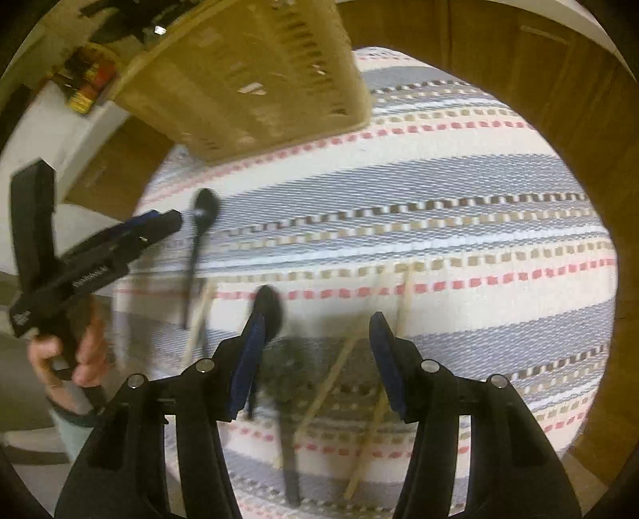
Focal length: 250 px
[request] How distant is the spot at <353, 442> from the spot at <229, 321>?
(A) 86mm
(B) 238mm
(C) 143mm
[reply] C
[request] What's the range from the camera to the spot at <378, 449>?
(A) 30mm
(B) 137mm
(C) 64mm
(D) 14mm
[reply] B
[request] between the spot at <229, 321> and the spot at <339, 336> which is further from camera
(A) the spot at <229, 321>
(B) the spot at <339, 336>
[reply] A
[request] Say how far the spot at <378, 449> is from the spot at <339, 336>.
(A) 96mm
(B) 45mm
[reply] A
